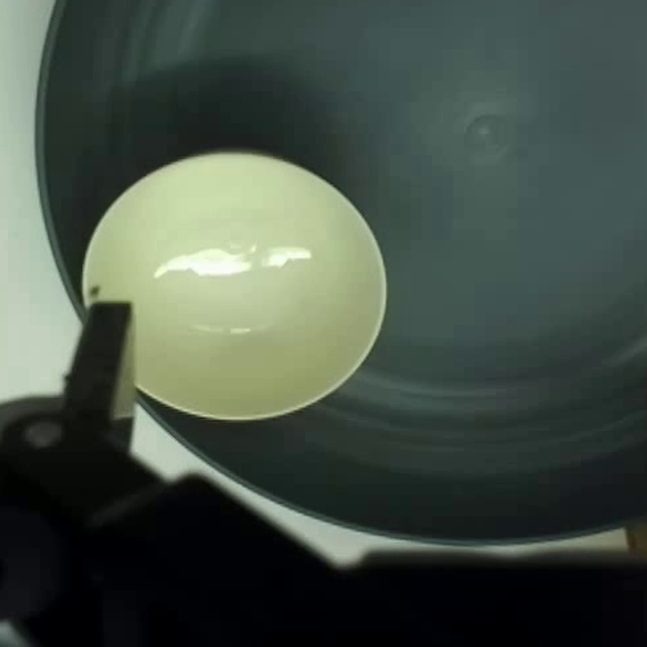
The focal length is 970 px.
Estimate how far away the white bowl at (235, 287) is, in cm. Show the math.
True span: about 8.0 cm
Opposite edges: (164, 165), (313, 404)
Apparent span = sqrt((313 - 164)^2 + (404 - 165)^2) = 282 px
Depth = focal length * true span / apparent span = 970 * 8.0 / 282 = 27.5 cm
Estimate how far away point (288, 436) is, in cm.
31.9
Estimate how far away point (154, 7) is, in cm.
27.5
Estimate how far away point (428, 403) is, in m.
0.32
